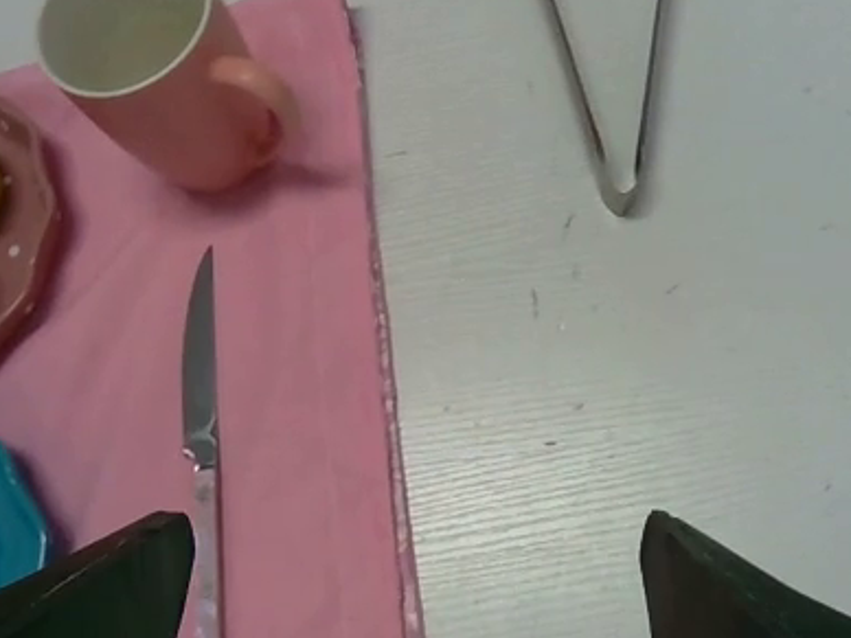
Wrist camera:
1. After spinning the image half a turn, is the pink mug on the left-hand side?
no
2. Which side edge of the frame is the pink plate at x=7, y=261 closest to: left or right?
left
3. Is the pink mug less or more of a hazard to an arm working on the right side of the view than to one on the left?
less
